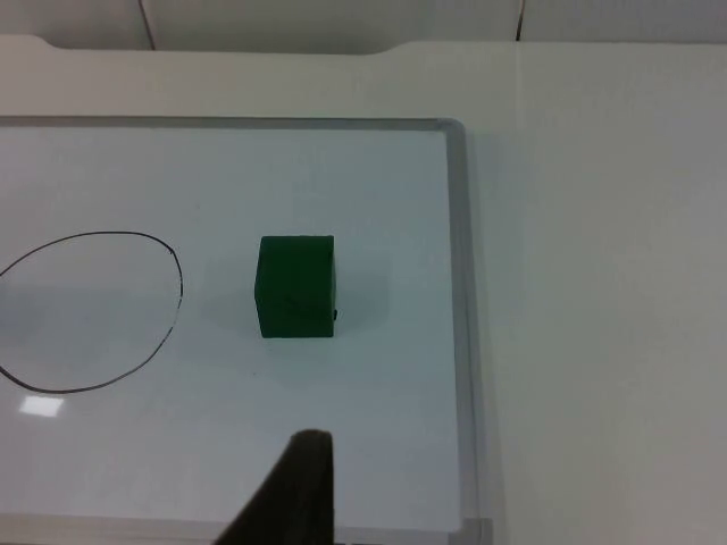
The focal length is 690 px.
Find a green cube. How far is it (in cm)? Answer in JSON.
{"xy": [297, 269], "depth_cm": 44.6}
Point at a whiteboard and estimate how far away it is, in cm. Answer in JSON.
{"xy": [180, 439], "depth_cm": 42.6}
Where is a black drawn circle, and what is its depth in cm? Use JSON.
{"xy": [24, 385], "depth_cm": 45.7}
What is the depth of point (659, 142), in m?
0.606
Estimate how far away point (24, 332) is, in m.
0.486
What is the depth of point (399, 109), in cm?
65.1
